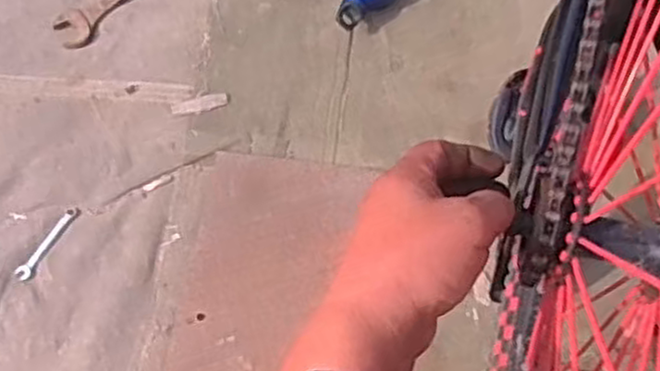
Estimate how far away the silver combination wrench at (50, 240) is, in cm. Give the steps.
Edge pixels: (79, 209), (17, 280)
True span across the view ≈ 11.9 cm
Span in pixels = √((79 - 17)² + (280 - 209)²) = 94 px
Focal length ≈ 730 px
Depth = focal length · true span / span in pixels = 730 · 11.9 / 94 = 92.4 cm
